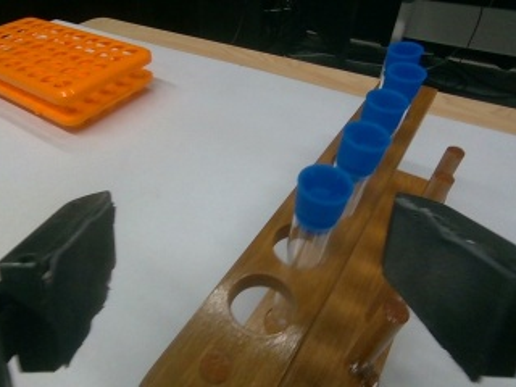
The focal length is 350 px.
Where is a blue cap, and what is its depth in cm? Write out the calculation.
Location: (324, 183)
Edges: (324, 165), (324, 231)
Size in pixels = 231 - 165 = 66 px
Real size ≈ 2.1 cm
Depth = focal length · real size / size in pixels = 350 · 2.1 / 66 = 11.1 cm
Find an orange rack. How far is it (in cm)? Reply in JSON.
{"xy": [58, 68], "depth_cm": 36.2}
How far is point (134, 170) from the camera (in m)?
0.311
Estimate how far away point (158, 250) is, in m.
0.246
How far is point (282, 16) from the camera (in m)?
1.777
